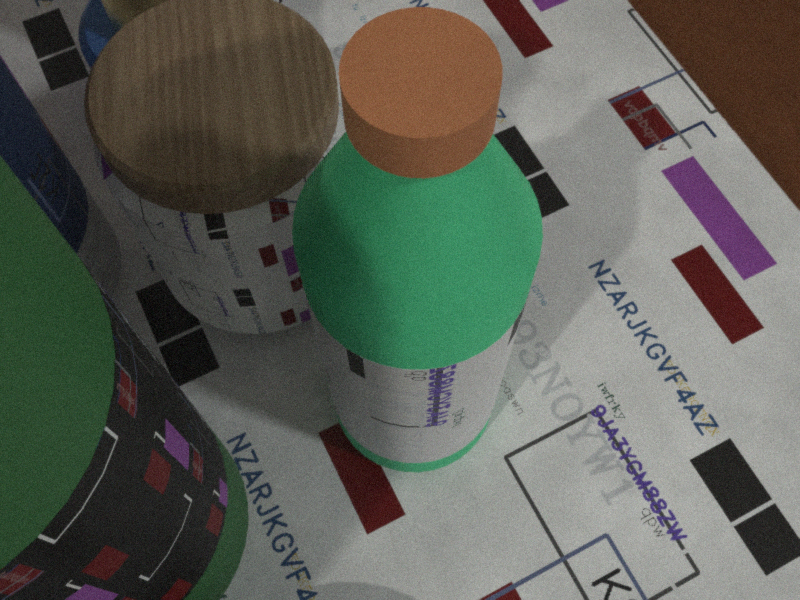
Query: How far into the scene is the jar at (217,149), counting from the camera? No need to be exact.
Result: Around 248 millimetres.
Query: I'd like the distance from the camera to the bottle at (417,240). No need to be exact.
Result: I'd say 176 millimetres.
Query: For this image, determine the depth of pixel (345,263). No need to be exact.
Result: Pixel (345,263) sits about 187 millimetres away.
Query: I want to know how far pixel (154,374) is from the camera. No need to be exact.
Result: Approximately 202 millimetres.
Query: How far is pixel (515,310) from me, looking through this camera? No need to be exact.
Result: Roughly 207 millimetres.
Query: ok so pixel (799,99) and pixel (164,245), which one is further away from the camera in this shot
Result: Pixel (799,99) is further.
Query: At what distance from the camera does pixel (182,162) appear? No need to be exact.
Result: I'd estimate 246 millimetres.
